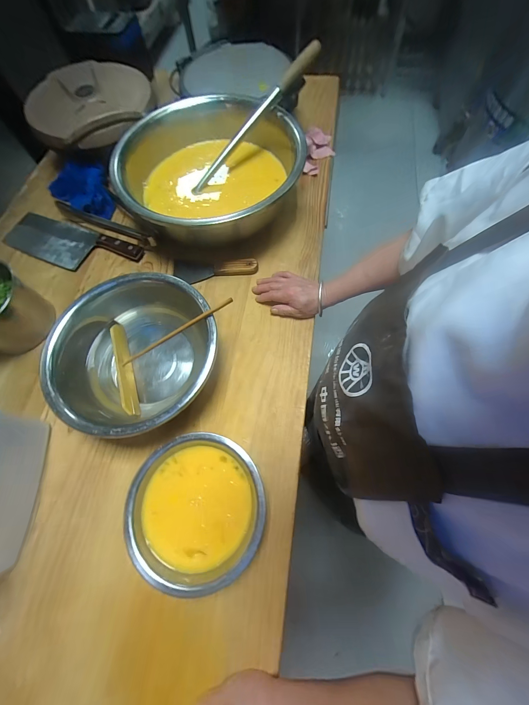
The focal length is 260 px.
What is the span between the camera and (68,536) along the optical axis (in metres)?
0.410

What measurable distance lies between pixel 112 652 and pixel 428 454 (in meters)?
0.493

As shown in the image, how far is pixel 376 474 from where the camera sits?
22.5cm

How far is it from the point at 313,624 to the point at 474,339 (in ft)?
4.752

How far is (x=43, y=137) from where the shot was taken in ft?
2.044

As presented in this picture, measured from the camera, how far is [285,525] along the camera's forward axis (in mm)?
391

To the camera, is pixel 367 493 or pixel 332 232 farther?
pixel 332 232

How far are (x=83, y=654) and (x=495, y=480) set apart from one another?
54.2cm

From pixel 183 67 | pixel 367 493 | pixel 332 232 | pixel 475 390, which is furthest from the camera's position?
pixel 332 232

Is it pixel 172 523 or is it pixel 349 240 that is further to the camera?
pixel 349 240

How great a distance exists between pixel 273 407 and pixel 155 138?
25.58 inches

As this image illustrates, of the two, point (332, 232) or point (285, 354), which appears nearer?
point (285, 354)

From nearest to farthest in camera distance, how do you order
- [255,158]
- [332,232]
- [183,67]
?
[255,158] < [183,67] < [332,232]

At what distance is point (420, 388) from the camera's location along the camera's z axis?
18.9cm

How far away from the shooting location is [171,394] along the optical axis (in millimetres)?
480

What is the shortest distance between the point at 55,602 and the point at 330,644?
1.165 m

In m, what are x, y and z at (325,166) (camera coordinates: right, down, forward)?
(0.165, -0.502, 0.707)

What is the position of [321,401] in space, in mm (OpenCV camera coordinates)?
(73, 63, 336)

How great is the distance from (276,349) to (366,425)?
282 mm

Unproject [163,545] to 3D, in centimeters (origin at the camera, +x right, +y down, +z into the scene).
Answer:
(-14.0, 26.8, 36.2)

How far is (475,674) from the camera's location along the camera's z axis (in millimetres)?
175

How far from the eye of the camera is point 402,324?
22.1 cm

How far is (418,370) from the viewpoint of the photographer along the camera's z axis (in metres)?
0.192
